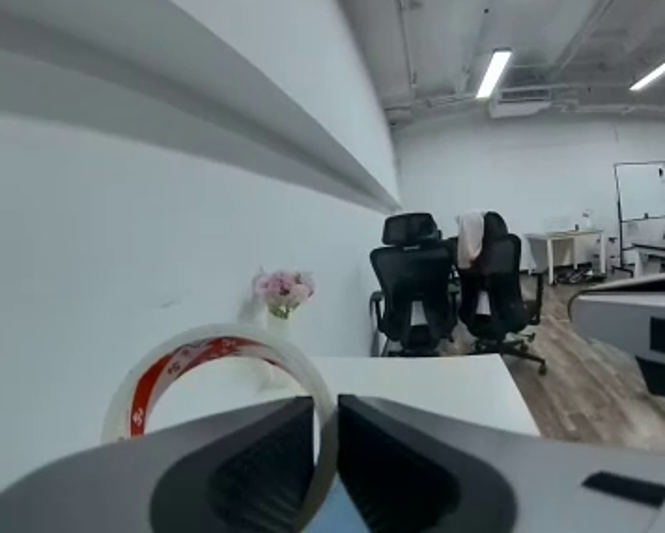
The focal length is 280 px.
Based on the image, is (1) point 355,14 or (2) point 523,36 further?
(2) point 523,36

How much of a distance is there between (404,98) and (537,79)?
2.321 m

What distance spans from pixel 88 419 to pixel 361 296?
1.686 metres

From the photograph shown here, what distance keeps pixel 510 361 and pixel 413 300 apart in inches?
40.29

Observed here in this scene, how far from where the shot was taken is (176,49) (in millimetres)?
365

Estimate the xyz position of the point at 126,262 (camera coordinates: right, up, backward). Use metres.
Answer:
(-0.313, 0.005, -0.371)

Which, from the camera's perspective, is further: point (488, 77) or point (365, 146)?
point (488, 77)

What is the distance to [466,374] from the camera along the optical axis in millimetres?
622

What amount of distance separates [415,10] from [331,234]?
263.7 cm

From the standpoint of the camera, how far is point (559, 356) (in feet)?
6.146

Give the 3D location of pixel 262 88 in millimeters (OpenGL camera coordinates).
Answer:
(-155, 402, -565)

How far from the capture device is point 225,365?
0.574 meters

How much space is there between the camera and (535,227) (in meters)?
4.454

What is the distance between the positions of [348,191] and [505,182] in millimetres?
4185

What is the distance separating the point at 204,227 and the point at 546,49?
484.1cm

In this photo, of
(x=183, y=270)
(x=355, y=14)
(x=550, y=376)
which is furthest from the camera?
(x=355, y=14)

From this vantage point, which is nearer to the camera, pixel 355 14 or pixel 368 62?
pixel 355 14

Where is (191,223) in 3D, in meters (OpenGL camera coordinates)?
(-0.275, 0.084, -0.511)

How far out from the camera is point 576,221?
4.059m

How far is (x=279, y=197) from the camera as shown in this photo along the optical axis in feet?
2.869

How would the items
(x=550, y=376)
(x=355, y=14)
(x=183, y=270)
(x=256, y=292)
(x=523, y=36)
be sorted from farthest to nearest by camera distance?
1. (x=523, y=36)
2. (x=355, y=14)
3. (x=550, y=376)
4. (x=256, y=292)
5. (x=183, y=270)

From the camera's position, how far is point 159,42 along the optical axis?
0.335 meters

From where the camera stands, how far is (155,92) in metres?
0.417
